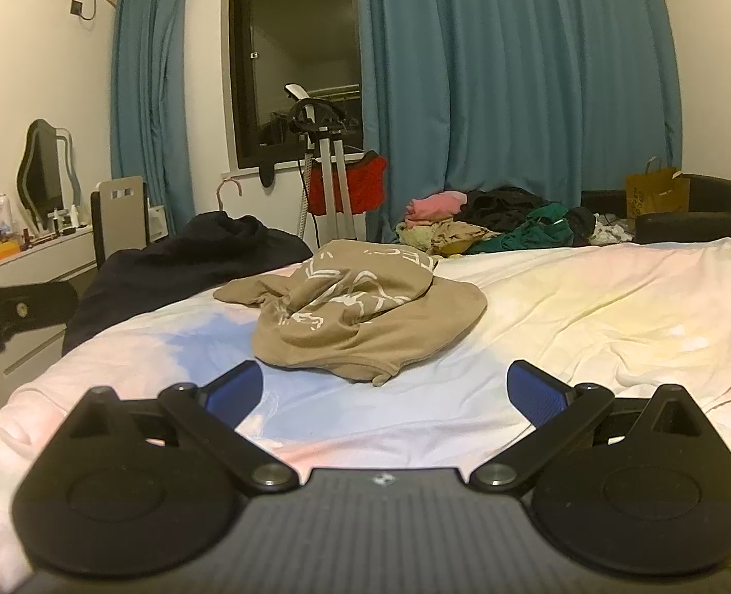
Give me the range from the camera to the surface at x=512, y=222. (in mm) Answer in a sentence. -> The surface at x=512, y=222 sits 1297mm from the camera.
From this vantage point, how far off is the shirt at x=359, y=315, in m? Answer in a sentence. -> The range from the camera to the shirt at x=359, y=315 is 0.447m.
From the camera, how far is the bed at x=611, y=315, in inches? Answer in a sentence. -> The bed at x=611, y=315 appears at a camera distance of 18.0in.
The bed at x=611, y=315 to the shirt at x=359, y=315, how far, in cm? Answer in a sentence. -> Measured point to point, the bed at x=611, y=315 and the shirt at x=359, y=315 are 35.3cm apart.
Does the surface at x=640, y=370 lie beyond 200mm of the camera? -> yes
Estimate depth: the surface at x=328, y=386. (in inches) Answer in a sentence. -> The distance from the camera to the surface at x=328, y=386 is 15.8in.
